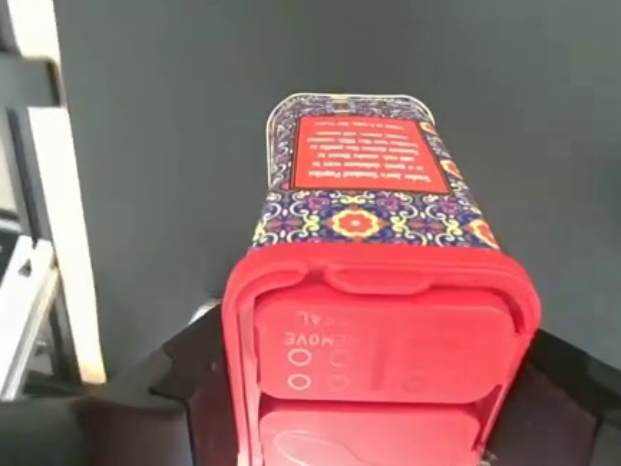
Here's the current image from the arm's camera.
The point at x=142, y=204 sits 24.2 cm from the camera.
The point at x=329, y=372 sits 7.0 cm from the camera.
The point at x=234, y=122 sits 21.3 cm from the camera.
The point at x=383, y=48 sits 18.8 cm from the camera.
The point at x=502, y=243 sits 21.6 cm from the camera.
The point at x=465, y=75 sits 18.7 cm from the camera.
